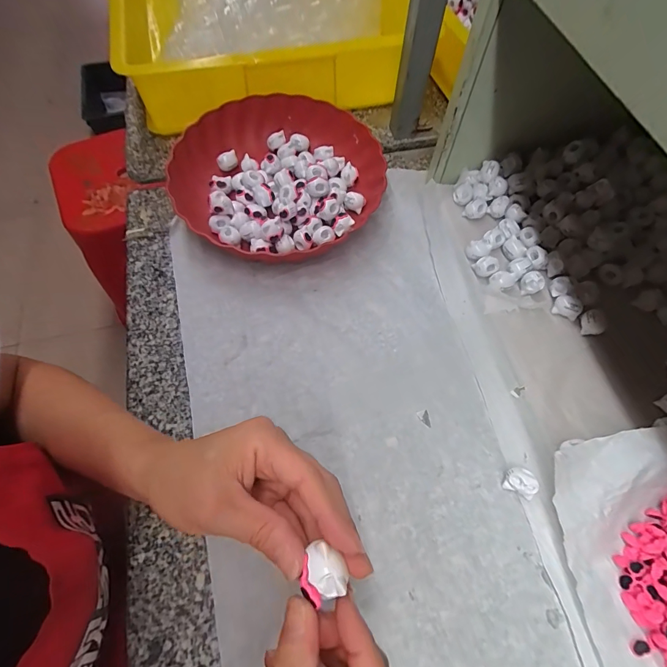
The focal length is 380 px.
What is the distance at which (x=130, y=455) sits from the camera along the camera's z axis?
22.9 cm

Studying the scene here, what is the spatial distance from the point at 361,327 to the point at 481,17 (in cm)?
29.0

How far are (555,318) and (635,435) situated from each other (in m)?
0.130

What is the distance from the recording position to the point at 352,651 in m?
0.176

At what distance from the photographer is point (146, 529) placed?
1.030 feet

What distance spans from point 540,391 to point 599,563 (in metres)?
0.140

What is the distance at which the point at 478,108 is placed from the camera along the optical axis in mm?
391

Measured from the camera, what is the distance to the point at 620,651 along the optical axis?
0.269 metres

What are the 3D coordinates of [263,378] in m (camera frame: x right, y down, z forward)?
(-0.069, 0.045, 0.373)

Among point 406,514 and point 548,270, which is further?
point 548,270

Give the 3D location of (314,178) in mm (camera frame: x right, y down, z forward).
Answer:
(-22, -179, 437)

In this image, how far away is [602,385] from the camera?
0.363 metres

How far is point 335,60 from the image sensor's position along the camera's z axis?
473 millimetres

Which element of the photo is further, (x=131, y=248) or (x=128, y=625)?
(x=131, y=248)

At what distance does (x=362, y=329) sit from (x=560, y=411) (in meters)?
0.203

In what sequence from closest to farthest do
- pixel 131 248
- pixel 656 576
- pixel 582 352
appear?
1. pixel 656 576
2. pixel 582 352
3. pixel 131 248

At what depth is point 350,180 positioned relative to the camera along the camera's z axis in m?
0.479

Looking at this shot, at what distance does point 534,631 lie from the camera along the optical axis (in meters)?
0.290

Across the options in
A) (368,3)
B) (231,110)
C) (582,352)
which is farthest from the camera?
(368,3)

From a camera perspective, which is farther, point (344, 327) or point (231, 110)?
point (231, 110)

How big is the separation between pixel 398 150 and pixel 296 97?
15.5 cm

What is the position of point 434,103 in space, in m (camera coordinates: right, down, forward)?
(0.153, -0.350, 0.572)

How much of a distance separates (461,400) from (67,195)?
0.957 m
